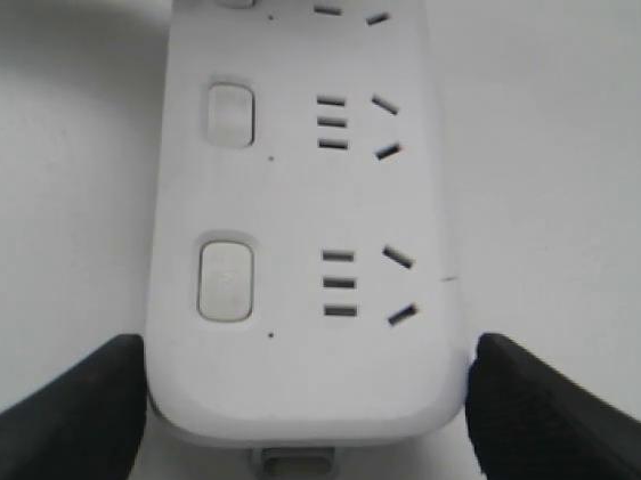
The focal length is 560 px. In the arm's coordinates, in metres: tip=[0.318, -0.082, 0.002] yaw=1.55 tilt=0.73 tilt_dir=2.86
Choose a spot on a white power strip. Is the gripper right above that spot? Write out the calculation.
White power strip: at (308, 228)
Where the gripper would land: (313, 397)
Offset right in the picture ≈ -0.005 m
Offset up in the picture ≈ 0.032 m
Picture right, in the arm's axes = (cos(yaw), sin(yaw)) = (cos(1.55), sin(1.55)) = (0.021, 1.000)
Picture up, in the arm's axes = (-sin(yaw), cos(yaw)) = (-1.000, 0.021)
Move = offset right · picture right + offset up · picture up = -0.005 · (0.021, 1.000) + 0.032 · (-1.000, 0.021) = (-0.032, -0.004) m
Target = tip + move = (0.318, -0.082) + (-0.032, -0.004) = (0.286, -0.086) m
Distance to move = √((-0.032)² + (-0.004)²) = 0.032 m
Lined up (within 0.02 m)? 0.032 ≥ 0.02, so no
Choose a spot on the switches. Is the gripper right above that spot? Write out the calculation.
Switches: at (226, 279)
Where the gripper would land: (313, 397)
Offset right in the picture ≈ -0.020 m
Offset up in the picture ≈ 0.021 m
Picture right, in the arm's axes = (cos(yaw), sin(yaw)) = (cos(1.55), sin(1.55)) = (0.021, 1.000)
Picture up, in the arm's axes = (-sin(yaw), cos(yaw)) = (-1.000, 0.021)
Move = offset right · picture right + offset up · picture up = -0.020 · (0.021, 1.000) + 0.021 · (-1.000, 0.021) = (-0.021, -0.020) m
Target = tip + move = (0.318, -0.082) + (-0.021, -0.020) = (0.297, -0.102) m
Distance to move = √((-0.021)² + (-0.020)²) = 0.029 m
Lined up (within 0.02 m)? 0.029 ≥ 0.02, so no
